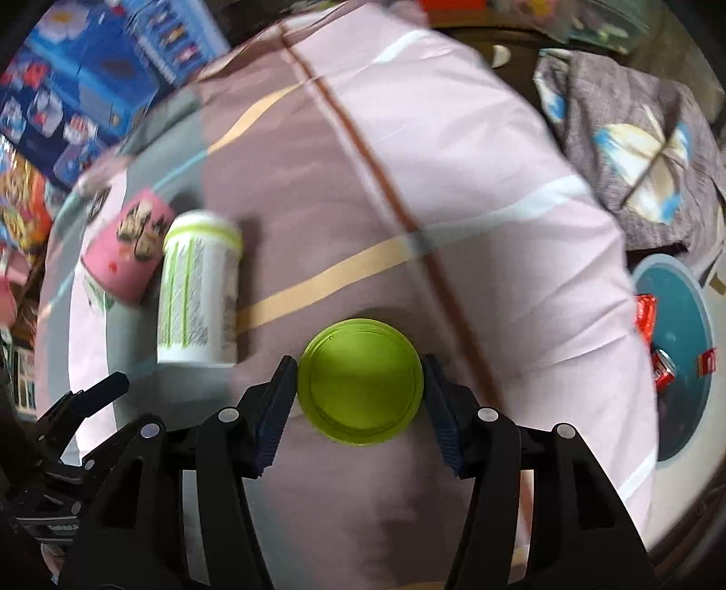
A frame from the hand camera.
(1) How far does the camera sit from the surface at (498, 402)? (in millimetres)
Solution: around 119 mm
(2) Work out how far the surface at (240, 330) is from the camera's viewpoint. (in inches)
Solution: around 6.5 in
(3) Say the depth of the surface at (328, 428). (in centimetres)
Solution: around 11.4 cm
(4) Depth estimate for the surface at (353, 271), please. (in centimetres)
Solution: around 15.8 cm
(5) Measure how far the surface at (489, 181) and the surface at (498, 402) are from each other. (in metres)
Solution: around 0.131 m
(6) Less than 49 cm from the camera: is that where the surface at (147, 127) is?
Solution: yes
